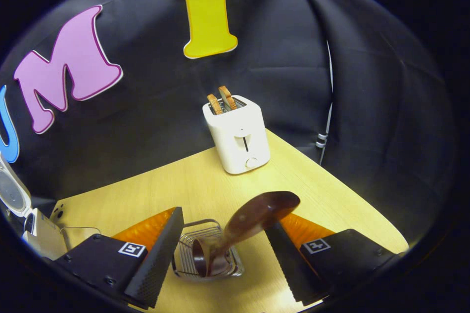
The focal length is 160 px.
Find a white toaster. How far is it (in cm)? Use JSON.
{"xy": [236, 126], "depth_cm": 31.1}
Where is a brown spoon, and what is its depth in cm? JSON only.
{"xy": [268, 206], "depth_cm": 8.1}
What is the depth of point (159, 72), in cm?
34.2
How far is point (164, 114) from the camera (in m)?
0.421
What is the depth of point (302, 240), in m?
0.074
